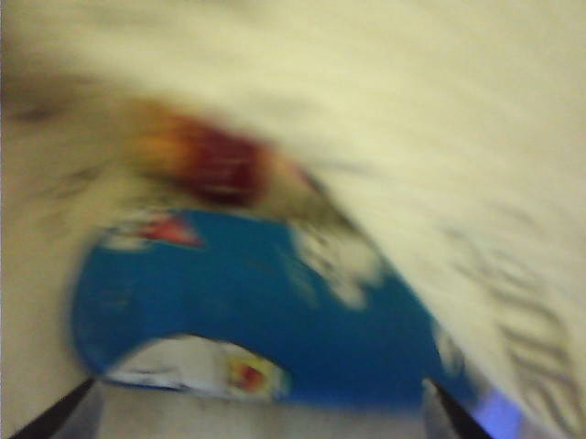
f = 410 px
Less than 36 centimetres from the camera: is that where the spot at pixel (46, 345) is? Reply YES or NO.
YES
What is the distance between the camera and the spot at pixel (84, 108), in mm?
179 millimetres
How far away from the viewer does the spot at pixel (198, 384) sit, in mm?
140 millimetres
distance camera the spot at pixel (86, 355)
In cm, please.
13.5 centimetres
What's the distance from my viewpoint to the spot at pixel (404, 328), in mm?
168 millimetres
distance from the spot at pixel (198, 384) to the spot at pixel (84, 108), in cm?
12.5 centimetres
